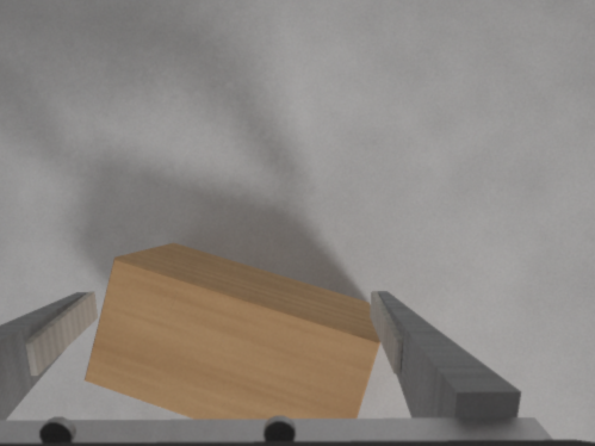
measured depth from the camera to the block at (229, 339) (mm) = 128
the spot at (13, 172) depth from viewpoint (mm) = 187
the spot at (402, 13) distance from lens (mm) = 164
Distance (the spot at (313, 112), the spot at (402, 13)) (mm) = 55
